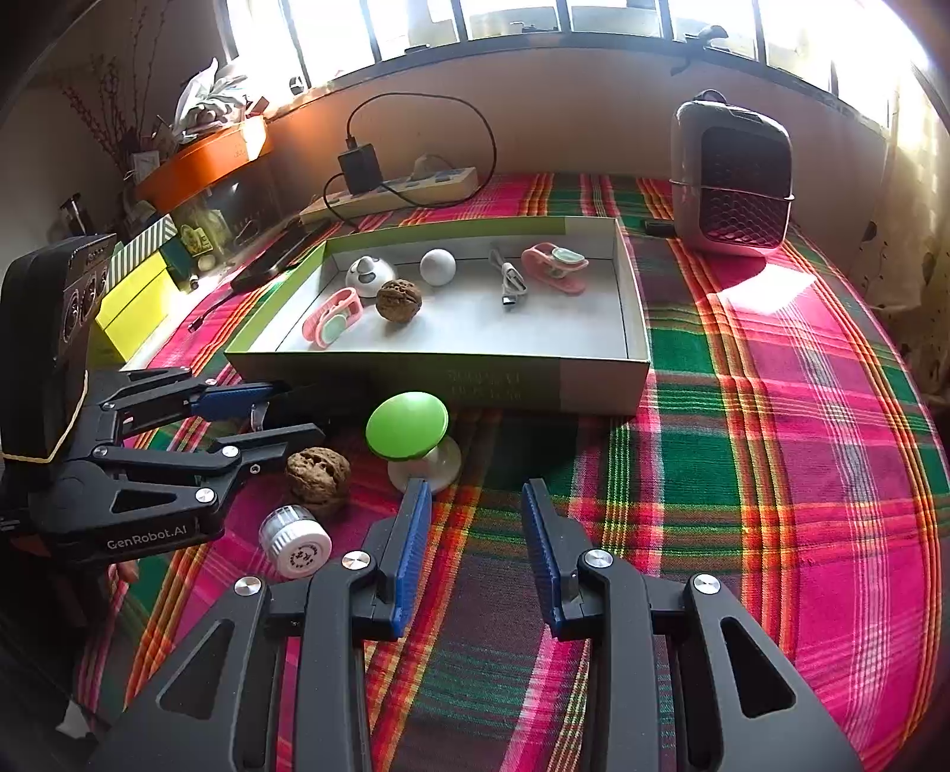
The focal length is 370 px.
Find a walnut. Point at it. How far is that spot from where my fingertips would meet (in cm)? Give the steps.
Where the fingertips would meet: at (475, 499), depth ≈ 12.9 cm
Walnut: at (401, 299), depth ≈ 21.8 cm
Forward = object depth − fingertip depth = 21.8 − 12.9 = 8.9 cm
Right of the fingertips ≈ -4.6 cm
Down from the fingertips ≈ -9.8 cm
Total distance = √(forward² + right² + down²) = √(8.9² + (-4.6)² + (-9.8)²) = 14.0 cm
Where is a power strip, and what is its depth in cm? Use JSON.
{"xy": [453, 183], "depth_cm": 38.0}
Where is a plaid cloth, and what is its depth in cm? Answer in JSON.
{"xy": [779, 456], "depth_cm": 12.6}
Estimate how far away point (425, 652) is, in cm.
10.7
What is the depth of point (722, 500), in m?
0.122
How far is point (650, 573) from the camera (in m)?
0.112
